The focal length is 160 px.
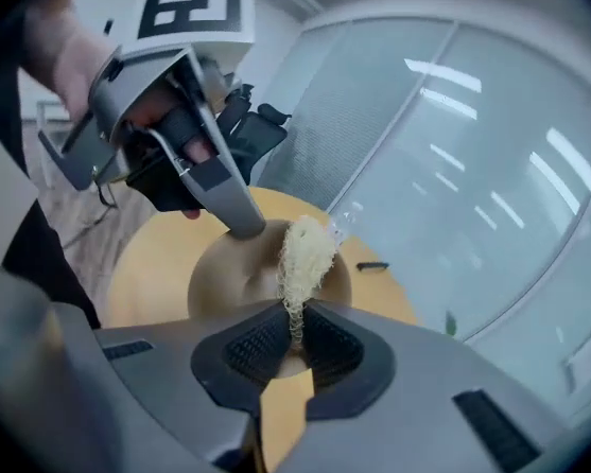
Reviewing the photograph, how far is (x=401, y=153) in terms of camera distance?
2.387 feet

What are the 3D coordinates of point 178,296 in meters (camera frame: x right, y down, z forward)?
(-0.203, 0.108, 0.241)

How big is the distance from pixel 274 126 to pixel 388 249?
4.153 feet

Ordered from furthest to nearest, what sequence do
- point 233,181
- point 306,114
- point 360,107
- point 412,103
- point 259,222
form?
point 306,114, point 360,107, point 412,103, point 259,222, point 233,181

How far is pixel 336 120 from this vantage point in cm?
106.1

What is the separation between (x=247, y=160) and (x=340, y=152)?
26.31 inches

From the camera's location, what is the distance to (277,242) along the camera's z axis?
0.147 m

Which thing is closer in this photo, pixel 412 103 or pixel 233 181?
pixel 233 181

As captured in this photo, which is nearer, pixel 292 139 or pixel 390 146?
pixel 390 146

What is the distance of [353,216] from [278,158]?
1.549 meters

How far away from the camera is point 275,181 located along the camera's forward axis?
166.2cm

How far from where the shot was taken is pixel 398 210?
759 mm

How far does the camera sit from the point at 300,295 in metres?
0.101

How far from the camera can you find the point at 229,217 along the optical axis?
0.107 meters

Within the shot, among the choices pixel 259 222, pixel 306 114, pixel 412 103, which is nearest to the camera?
pixel 259 222

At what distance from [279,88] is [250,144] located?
140.7 cm

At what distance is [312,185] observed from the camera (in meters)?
1.253

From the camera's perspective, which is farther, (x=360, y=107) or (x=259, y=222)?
(x=360, y=107)

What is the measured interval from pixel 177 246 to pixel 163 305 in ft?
0.427

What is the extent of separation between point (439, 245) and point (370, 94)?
109.8 centimetres

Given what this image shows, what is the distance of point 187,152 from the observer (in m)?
0.073

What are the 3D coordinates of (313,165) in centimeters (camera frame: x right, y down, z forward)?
(15.0, -59.0, 125.3)

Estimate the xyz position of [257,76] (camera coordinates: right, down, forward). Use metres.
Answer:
(-0.640, -2.504, 1.797)
